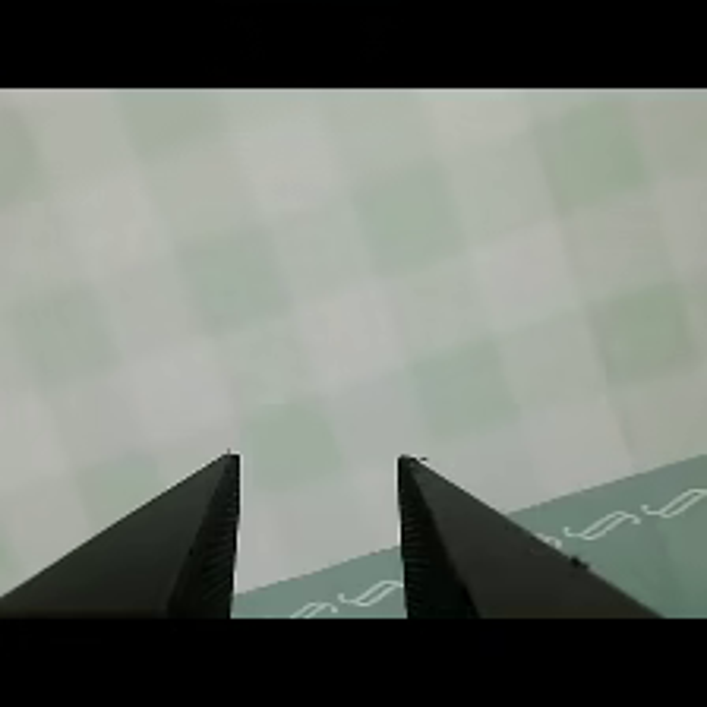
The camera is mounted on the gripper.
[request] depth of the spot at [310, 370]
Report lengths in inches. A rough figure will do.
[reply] 13 in, roughly.
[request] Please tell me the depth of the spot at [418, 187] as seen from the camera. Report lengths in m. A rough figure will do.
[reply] The depth is 0.31 m.
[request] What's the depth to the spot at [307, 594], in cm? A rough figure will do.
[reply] I'd say 34 cm.
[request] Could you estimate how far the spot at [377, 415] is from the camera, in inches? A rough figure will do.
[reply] Looks like 13 in.
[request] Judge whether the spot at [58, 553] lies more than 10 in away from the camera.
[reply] Yes.
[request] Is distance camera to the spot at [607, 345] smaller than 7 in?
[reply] No.
